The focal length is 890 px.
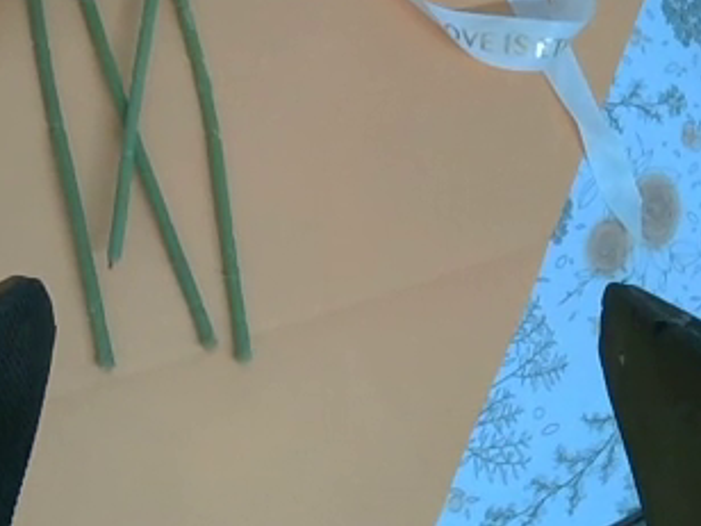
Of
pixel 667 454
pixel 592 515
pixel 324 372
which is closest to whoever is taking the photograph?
pixel 667 454

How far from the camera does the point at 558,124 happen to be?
45.0 cm

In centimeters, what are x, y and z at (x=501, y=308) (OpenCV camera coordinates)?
(7.2, 2.1, 43.1)

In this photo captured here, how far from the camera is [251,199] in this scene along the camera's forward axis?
1.189 feet

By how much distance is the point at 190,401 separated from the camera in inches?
13.78

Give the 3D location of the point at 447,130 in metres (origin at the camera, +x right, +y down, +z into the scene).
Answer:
(0.045, -0.062, 0.413)

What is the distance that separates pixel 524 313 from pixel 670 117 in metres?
0.151

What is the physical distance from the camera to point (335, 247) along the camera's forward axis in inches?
15.07

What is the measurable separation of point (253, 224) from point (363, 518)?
0.443 ft

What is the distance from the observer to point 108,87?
0.331 meters

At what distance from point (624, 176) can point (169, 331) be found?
260mm

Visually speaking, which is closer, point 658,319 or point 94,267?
point 658,319

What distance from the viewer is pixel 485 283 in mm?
426

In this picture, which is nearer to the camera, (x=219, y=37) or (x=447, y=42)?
(x=219, y=37)

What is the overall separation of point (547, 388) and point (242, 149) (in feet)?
0.641

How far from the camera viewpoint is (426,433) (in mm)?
408

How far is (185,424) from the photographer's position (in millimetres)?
349

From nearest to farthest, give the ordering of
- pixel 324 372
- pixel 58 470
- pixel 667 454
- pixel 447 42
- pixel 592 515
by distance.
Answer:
1. pixel 667 454
2. pixel 58 470
3. pixel 324 372
4. pixel 447 42
5. pixel 592 515

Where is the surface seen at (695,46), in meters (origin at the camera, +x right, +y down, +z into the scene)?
(0.196, -0.123, 0.505)

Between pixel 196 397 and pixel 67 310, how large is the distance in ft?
0.202

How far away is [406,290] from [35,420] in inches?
10.63

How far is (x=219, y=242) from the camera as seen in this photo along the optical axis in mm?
356
